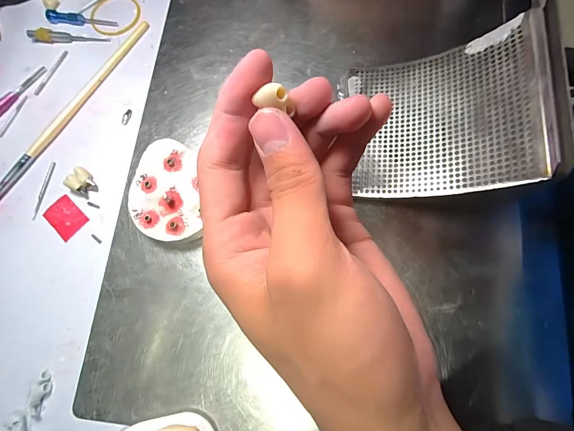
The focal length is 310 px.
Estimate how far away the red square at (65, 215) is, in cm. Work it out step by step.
Edges: (52, 204), (77, 231)
Real size across the line of sight ~ 2.5 cm
Size in the image = sqrt((77 - 52)**2 + (231 - 204)**2) = 37 px
Distance from the camera = focal length * real size / size in the image = 310 * 2.5 / 37 = 20.9 cm
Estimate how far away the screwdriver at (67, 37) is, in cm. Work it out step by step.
Edges: (26, 32), (109, 41)
Real size across the line of sight ~ 6.7 cm
Size in the image = sqrt((109 - 26)**2 + (41 - 32)**2) = 83 px
Distance from the camera = focal length * real size / size in the image = 310 * 6.7 / 83 = 25.0 cm
